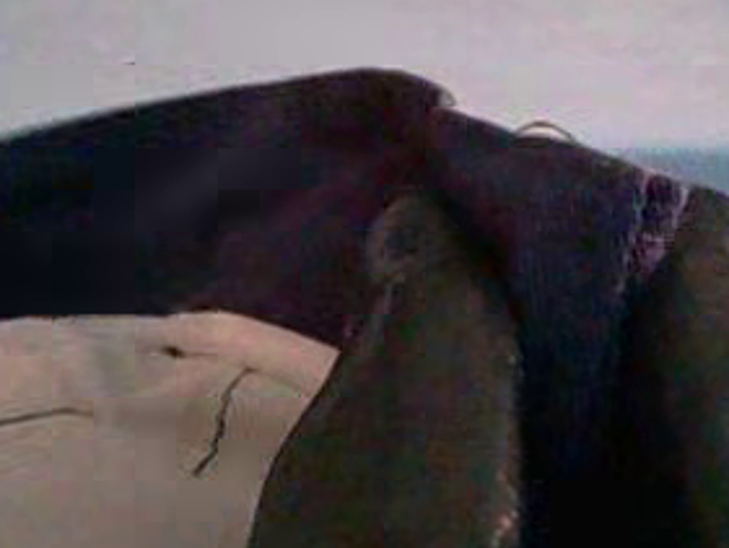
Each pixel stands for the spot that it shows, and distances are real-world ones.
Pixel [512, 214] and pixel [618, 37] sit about 202 millimeters from each other.
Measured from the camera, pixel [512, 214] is 73 millimeters away.
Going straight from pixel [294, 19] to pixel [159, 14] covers 31 millimeters.
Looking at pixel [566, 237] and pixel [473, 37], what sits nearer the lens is pixel [566, 237].
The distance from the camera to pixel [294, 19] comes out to 253 millimeters.
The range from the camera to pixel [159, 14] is 249 millimeters.
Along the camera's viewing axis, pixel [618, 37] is 259 millimeters out.
